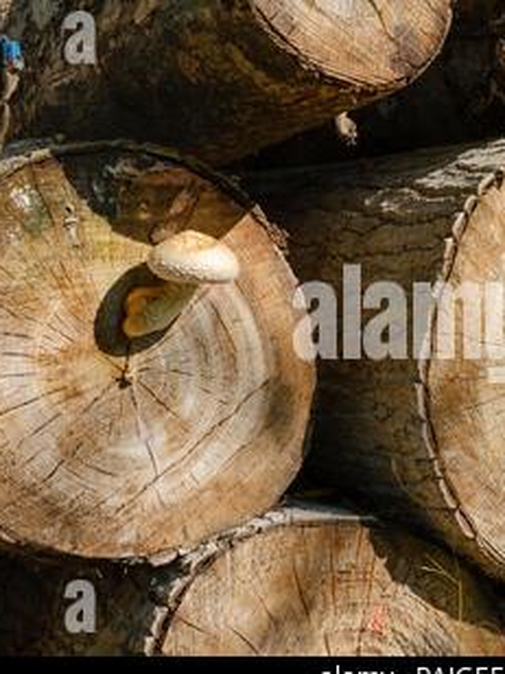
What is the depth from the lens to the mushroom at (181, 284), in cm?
258.0
